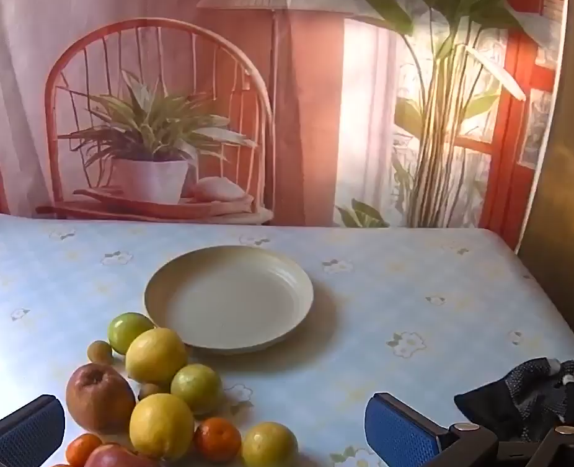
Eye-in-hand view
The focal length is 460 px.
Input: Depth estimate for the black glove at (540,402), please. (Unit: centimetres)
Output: 39.0 centimetres
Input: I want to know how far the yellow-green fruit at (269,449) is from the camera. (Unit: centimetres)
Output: 33.2 centimetres
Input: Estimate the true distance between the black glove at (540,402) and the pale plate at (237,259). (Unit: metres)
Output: 0.406 metres
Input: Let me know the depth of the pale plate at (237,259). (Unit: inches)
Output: 23.7 inches
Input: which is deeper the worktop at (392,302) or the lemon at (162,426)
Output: the worktop
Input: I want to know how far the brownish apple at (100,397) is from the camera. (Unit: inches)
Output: 13.8 inches
